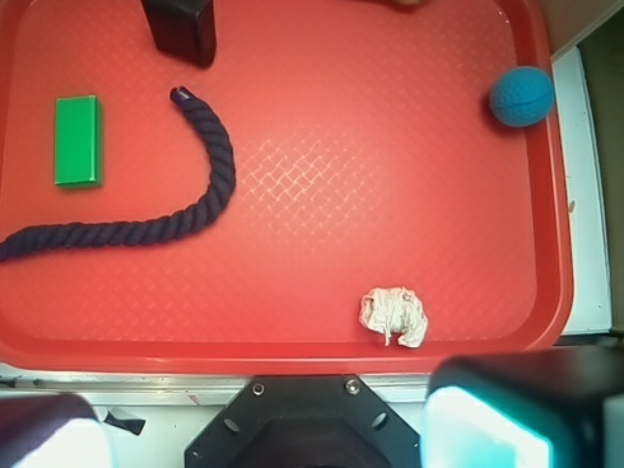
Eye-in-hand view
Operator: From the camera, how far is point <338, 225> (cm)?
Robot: 28.8 centimetres.
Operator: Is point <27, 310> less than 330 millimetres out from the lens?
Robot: Yes.
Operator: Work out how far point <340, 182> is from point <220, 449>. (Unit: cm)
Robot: 18.7 centimetres.
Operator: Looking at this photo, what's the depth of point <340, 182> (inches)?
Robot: 11.5 inches.
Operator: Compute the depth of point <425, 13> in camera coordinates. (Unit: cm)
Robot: 31.3 centimetres.
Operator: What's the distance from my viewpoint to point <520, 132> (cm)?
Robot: 31.1 centimetres.
